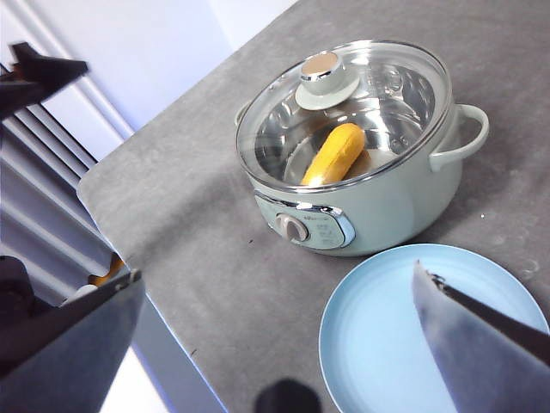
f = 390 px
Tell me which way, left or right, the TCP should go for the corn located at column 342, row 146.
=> right
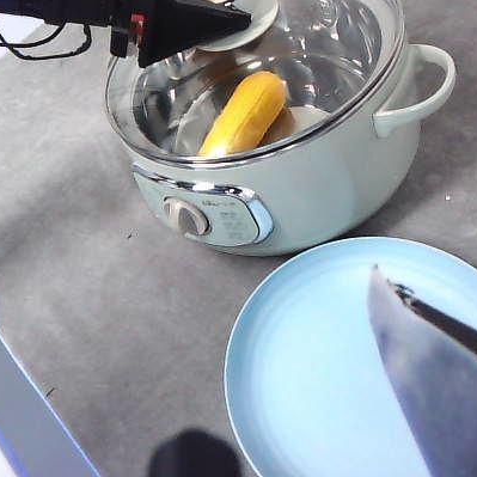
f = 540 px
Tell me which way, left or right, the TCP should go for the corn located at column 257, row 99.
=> right
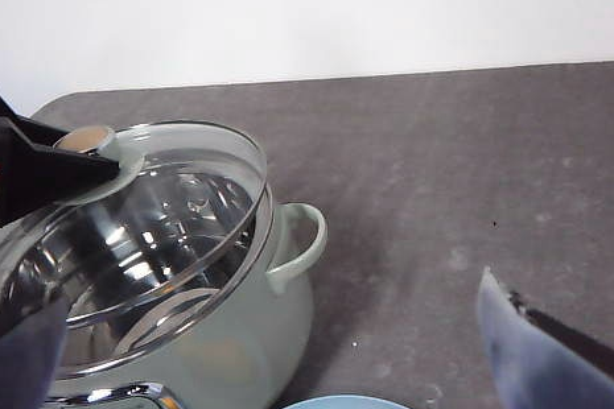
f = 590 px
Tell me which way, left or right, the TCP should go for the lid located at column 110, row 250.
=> left
